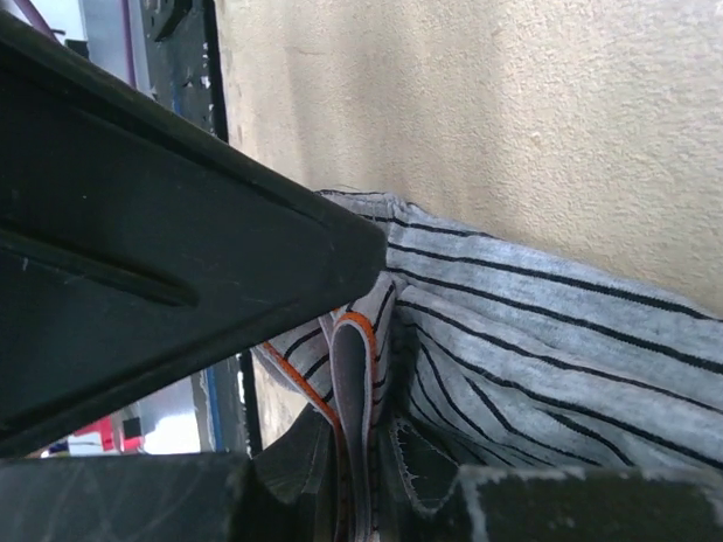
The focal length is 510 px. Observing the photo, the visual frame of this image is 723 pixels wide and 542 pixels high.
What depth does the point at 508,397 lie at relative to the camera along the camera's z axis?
0.092m

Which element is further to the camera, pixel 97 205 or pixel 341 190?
pixel 341 190

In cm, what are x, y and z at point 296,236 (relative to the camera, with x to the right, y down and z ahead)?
(-1.1, -0.6, 8.5)

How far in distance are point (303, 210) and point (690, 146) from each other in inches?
2.36

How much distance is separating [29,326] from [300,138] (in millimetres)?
131

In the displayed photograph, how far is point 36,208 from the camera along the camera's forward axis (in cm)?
7.0

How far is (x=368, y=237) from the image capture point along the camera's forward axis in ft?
0.299

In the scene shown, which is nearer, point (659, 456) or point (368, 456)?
point (659, 456)

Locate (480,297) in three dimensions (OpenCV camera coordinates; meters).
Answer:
(0.024, 0.005, 0.103)

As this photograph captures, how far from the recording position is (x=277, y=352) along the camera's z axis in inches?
5.18

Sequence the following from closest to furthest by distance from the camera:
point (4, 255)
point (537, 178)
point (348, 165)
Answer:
point (4, 255)
point (537, 178)
point (348, 165)

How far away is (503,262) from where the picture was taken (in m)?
0.100

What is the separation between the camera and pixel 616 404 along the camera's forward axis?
7.6cm

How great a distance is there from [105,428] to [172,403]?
0.580 metres

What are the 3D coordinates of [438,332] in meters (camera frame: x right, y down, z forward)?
(0.016, 0.013, 0.108)

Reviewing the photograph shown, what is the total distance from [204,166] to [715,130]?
2.93 inches

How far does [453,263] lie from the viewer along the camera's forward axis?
11.1 cm

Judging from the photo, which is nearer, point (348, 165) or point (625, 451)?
point (625, 451)

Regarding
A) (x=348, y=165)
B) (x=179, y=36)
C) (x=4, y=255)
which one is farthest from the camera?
(x=179, y=36)

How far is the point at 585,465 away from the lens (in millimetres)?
82

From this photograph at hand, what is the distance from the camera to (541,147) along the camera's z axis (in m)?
0.097

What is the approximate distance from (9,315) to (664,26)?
104mm

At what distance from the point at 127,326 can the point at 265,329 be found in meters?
0.021
